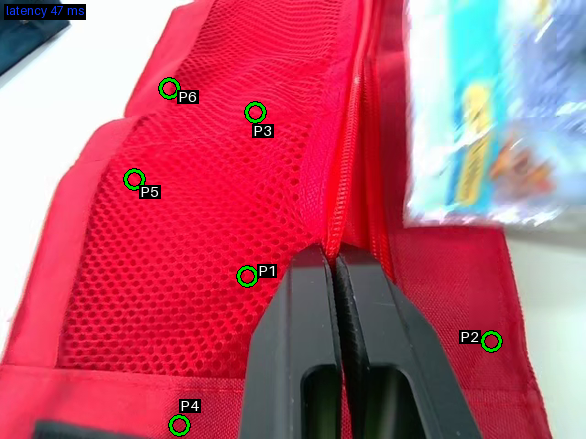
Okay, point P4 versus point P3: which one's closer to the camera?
point P4
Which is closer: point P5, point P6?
point P5
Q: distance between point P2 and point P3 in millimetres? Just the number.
121
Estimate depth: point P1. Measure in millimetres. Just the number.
118
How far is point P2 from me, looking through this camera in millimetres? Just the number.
104
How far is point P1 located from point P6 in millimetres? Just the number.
128
